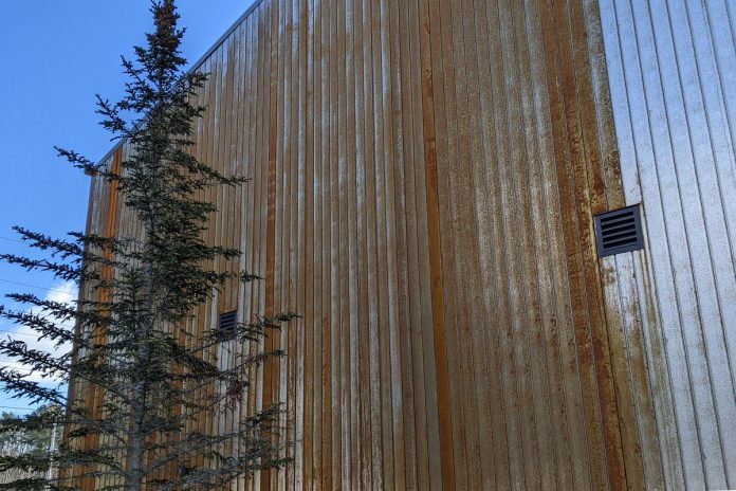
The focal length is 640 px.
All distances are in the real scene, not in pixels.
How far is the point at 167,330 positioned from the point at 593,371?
610 centimetres

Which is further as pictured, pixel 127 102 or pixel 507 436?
pixel 127 102

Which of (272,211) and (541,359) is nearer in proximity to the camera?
(541,359)

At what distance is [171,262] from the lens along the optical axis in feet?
18.3

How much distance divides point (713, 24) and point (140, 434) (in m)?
5.50

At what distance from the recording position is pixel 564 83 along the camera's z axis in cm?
545

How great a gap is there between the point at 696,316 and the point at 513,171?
192 cm

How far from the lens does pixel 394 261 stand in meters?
6.43

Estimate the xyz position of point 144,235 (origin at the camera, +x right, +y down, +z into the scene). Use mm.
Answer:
(-3576, -161, 10227)

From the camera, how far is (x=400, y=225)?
6.47 meters

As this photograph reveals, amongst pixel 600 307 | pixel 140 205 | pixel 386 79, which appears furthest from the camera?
pixel 386 79

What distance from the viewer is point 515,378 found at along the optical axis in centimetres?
520

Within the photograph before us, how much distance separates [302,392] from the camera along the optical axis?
7.05 meters

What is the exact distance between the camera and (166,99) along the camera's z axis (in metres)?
6.26

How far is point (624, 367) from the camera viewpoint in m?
4.68

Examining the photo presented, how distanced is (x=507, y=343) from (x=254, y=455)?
2.43 meters

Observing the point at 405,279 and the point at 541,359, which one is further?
the point at 405,279

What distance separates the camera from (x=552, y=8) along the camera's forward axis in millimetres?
5645

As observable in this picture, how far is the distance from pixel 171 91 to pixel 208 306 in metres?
3.30

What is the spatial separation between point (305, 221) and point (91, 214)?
248 inches

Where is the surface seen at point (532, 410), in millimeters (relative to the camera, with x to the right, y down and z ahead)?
(1297, 1297, 5043)

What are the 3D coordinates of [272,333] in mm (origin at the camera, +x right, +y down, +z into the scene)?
(-1139, 1051, 7609)

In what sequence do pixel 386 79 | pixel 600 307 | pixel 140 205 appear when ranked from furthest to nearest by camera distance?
pixel 386 79
pixel 140 205
pixel 600 307
